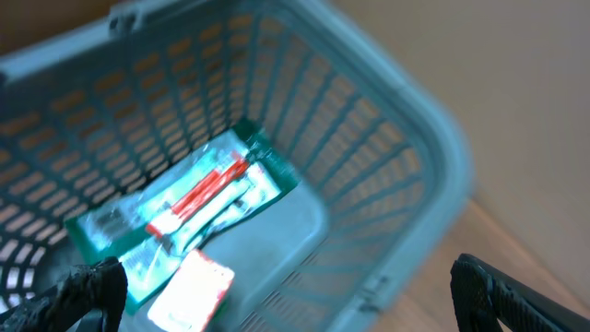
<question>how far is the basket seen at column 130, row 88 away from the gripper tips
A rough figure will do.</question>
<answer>265 mm</answer>
